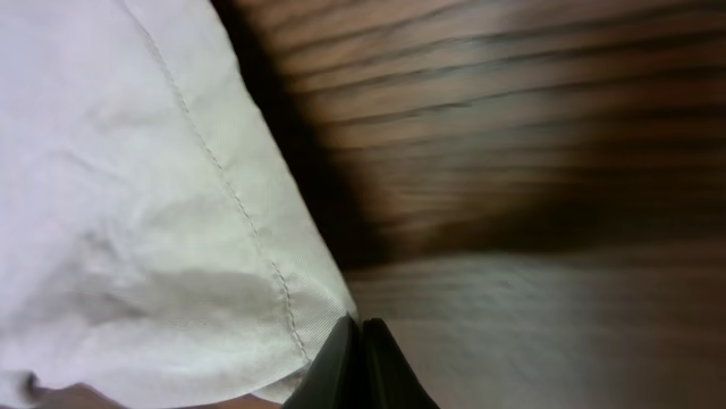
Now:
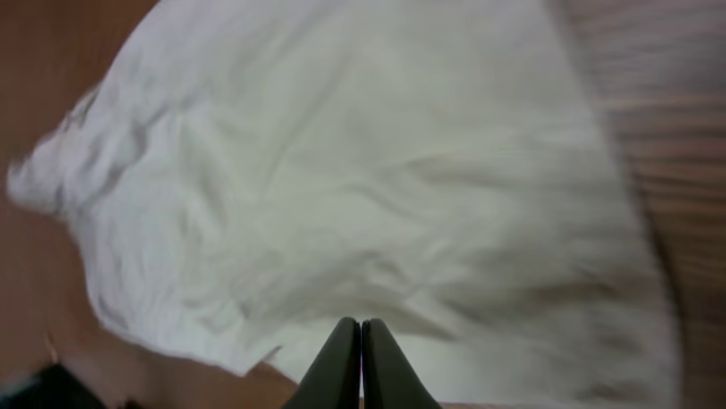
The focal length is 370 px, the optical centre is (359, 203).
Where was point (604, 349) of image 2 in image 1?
[467, 315]
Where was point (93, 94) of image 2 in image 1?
out of view
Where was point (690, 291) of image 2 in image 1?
[556, 213]
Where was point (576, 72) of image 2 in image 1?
out of view
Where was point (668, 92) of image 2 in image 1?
out of view
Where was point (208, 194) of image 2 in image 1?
out of view
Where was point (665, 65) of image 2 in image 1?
out of view
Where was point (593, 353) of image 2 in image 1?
[457, 323]
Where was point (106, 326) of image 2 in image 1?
out of view
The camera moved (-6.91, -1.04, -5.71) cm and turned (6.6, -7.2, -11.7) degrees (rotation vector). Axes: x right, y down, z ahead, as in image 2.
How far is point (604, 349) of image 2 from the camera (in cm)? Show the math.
In image 1: (467, 315)
Lens distortion: small
Corrected for the turn = (467, 315) rotated by (-6.6, 7.2, 11.7) degrees = (494, 396)
Disparity in x = 494 - 604 = -110 px
Pixels from centre = 494 - 359 = 135 px
Depth = (focal length * move right - pixels from centre * move ahead) / disparity = (370 * (-6.91) - 135 * (-5.71)) / (-110) = (-2556.7 - (-770.85)) / (-110) = -1785.85 / (-110) = 16.2 cm
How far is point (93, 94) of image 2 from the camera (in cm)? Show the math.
In image 1: out of view, so can't triangulate
Depth ~ 42.2 cm
